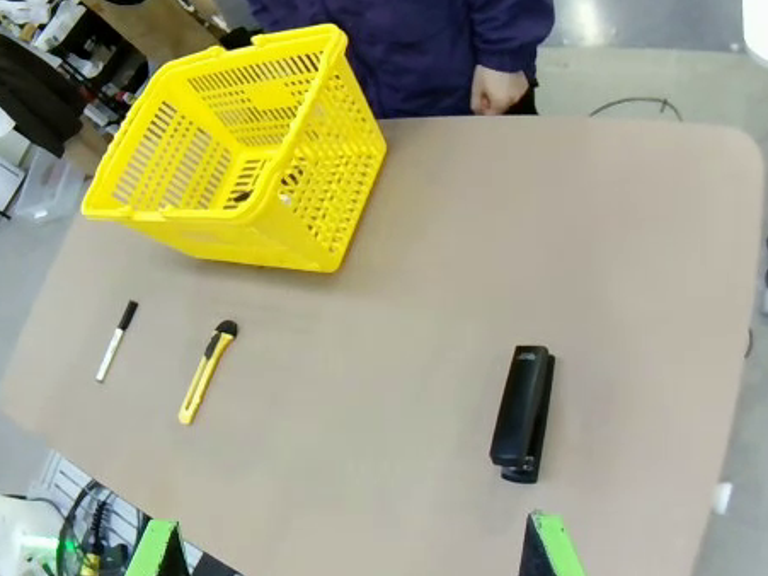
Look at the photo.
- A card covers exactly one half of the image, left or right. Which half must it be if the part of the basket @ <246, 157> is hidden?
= left
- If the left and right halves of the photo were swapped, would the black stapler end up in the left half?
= yes
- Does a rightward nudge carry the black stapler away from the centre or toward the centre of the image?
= away from the centre
